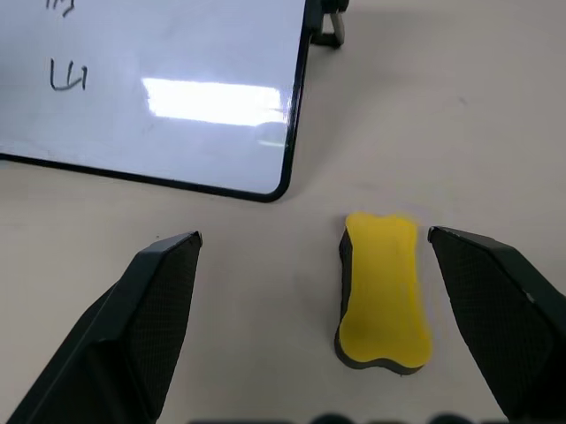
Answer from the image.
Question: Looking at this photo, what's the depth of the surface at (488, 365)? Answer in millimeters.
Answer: ~75 mm.

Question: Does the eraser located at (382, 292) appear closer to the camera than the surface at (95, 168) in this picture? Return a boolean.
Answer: True

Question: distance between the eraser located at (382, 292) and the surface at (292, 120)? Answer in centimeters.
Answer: ~9.2 cm.

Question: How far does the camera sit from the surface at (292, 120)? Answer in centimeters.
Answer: ~17.4 cm.

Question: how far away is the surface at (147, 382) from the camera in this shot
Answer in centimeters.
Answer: ~6.5 cm.

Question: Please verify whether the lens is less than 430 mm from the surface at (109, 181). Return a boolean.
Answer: True

